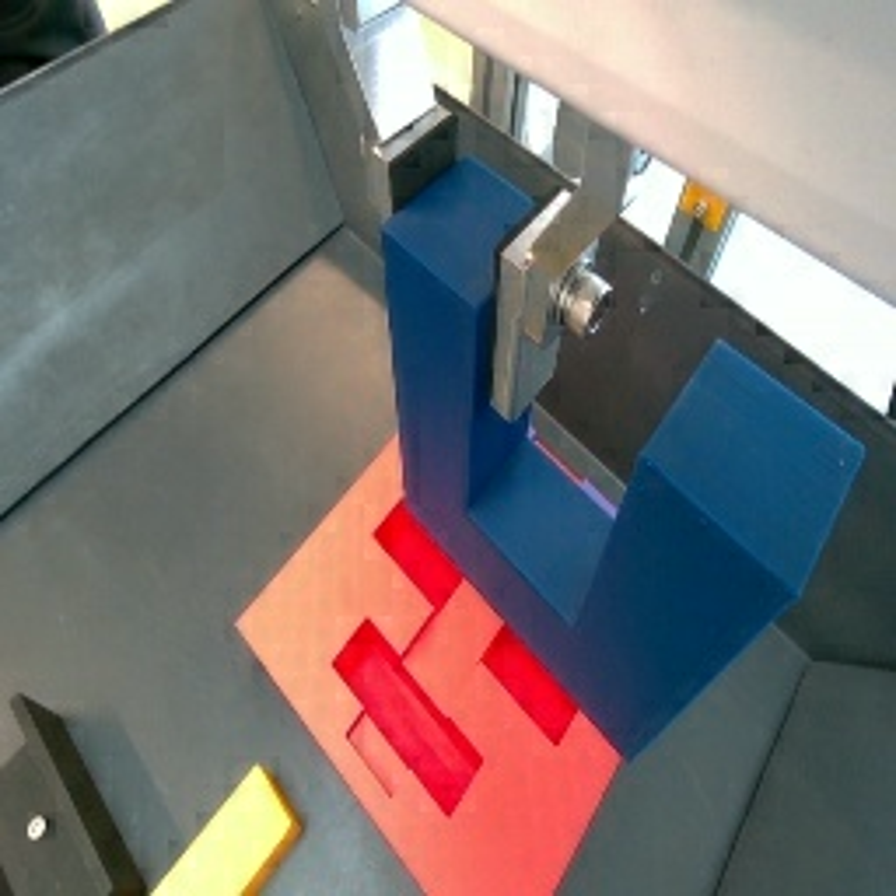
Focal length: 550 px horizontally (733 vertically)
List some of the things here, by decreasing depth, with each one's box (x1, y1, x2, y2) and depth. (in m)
red board with slots: [238, 441, 620, 896]; 0.380 m
black bracket: [0, 696, 147, 896]; 0.357 m
yellow block: [154, 766, 301, 896]; 0.333 m

